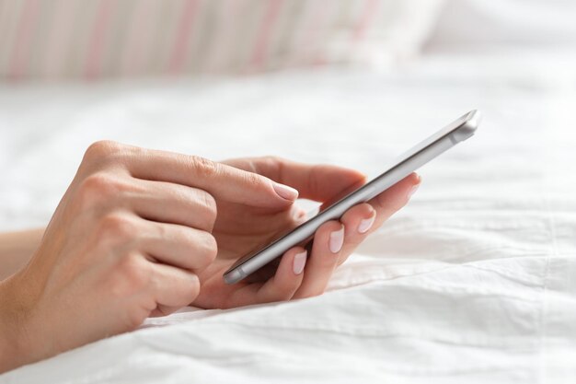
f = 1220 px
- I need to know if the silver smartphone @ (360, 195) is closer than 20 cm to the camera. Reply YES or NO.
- NO
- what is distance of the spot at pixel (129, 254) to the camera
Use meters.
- ~0.537 m
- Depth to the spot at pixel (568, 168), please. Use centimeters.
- ~71.8 cm
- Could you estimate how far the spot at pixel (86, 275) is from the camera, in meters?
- ~0.539 m
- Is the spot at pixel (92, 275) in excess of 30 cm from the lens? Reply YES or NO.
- YES
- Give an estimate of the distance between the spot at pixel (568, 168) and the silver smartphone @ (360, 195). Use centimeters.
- ~20.5 cm
